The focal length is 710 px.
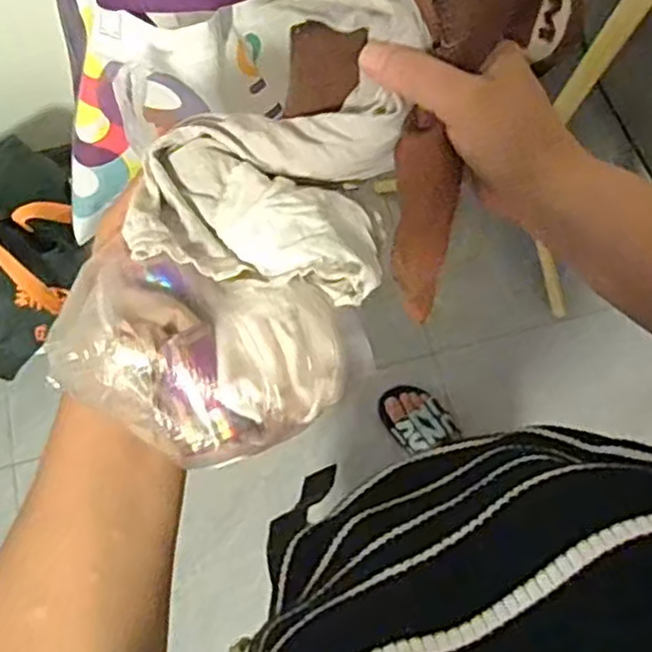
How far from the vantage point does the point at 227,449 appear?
33.2 cm

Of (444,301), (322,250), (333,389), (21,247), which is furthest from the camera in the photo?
(444,301)

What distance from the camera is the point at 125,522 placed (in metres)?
0.346

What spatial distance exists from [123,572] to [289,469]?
1.027 metres

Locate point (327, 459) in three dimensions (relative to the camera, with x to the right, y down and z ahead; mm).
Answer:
(0, 225, 1370)

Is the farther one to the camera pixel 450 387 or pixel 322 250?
pixel 450 387

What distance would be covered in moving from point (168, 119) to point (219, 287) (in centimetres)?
24.8

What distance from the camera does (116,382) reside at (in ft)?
1.000

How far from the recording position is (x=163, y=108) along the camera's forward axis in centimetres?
50.7

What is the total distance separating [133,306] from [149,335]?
0.018 metres

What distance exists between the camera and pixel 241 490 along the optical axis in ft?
4.504

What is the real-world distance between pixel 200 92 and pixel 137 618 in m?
0.308

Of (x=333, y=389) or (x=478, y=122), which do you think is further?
(x=333, y=389)

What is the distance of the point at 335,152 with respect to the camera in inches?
13.65

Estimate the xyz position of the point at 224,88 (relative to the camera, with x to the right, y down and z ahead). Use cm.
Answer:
(-7.1, -16.6, 47.1)

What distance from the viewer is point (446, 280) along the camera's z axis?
1.343 meters

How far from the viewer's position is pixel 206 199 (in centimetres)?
32.9

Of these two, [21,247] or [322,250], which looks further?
[21,247]

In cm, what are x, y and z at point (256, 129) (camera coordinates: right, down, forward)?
(-3.6, -10.0, 34.6)

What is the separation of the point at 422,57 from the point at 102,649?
29.5cm

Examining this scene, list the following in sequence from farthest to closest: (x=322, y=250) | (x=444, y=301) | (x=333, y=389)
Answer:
(x=444, y=301) > (x=333, y=389) > (x=322, y=250)

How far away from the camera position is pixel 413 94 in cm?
32.5

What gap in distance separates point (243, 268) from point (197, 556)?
1131mm
